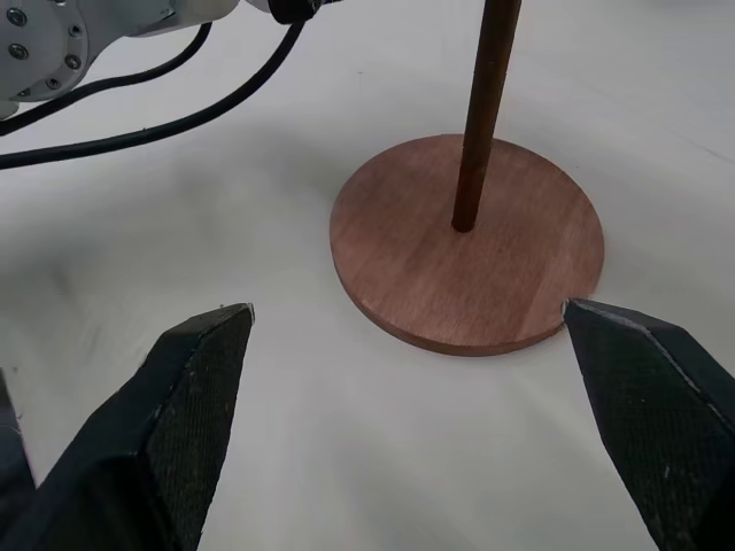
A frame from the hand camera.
Q1. Which is further into the scene, the surface at (547, 196) or the surface at (368, 494)?
A1. the surface at (547, 196)

Q2. Estimate how far from the lens the surface at (32, 284) is.
A2. roughly 23.8 centimetres

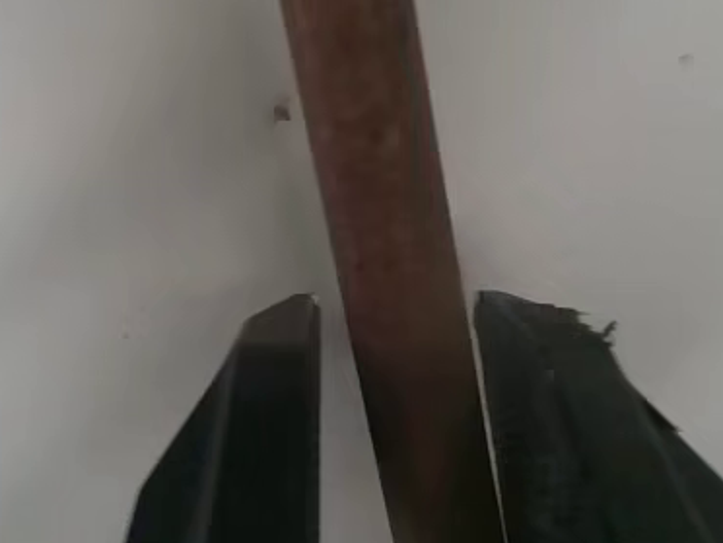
Q3. Which is further into the scene, the surface at (212, 466) or the surface at (280, 160)?
A3. the surface at (280, 160)

Q4. Estimate how far from the lens the surface at (372, 98) is.
A4. roughly 7.5 centimetres

